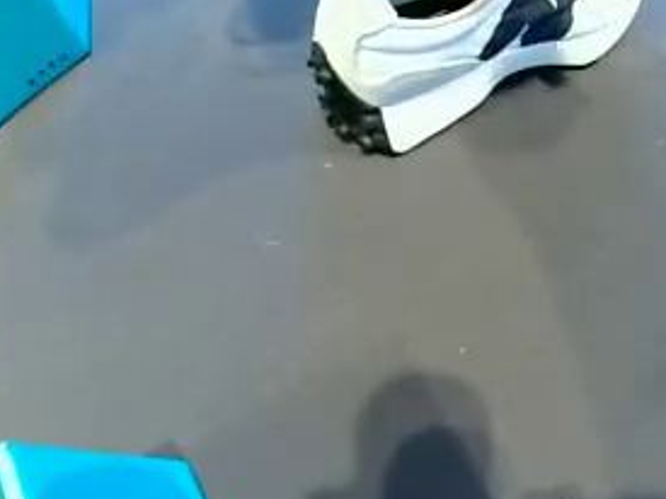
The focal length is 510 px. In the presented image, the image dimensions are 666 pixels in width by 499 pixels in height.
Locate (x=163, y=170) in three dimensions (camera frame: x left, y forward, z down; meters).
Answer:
(0.126, 0.363, -0.062)

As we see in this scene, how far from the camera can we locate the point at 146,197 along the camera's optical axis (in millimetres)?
356

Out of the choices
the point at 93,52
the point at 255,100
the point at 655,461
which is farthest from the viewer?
the point at 93,52

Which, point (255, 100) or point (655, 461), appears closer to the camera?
point (655, 461)

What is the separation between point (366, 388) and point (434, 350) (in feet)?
0.138

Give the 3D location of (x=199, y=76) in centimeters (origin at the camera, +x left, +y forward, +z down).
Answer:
(11.5, 39.8, -14.4)

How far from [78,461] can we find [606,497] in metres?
0.257

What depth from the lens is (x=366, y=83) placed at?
279mm

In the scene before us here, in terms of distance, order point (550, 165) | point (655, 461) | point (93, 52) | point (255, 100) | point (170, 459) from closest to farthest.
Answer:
point (655, 461)
point (170, 459)
point (550, 165)
point (255, 100)
point (93, 52)

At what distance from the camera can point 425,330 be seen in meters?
0.273

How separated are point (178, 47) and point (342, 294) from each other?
0.291 m

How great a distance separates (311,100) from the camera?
0.359 metres

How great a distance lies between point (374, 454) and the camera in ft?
0.825

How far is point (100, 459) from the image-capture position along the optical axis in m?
0.200

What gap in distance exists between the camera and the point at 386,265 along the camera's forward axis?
0.293 metres

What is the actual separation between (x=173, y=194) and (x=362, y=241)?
0.144m

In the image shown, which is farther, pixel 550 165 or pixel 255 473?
pixel 550 165

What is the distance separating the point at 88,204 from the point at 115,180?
1.09 inches

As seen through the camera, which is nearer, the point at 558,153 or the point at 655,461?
the point at 655,461

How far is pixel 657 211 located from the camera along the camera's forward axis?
0.274 metres

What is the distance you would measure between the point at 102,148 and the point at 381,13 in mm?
259

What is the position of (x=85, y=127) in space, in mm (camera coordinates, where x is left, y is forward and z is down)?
(223, 411, -117)

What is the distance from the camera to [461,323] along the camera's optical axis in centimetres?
27.0
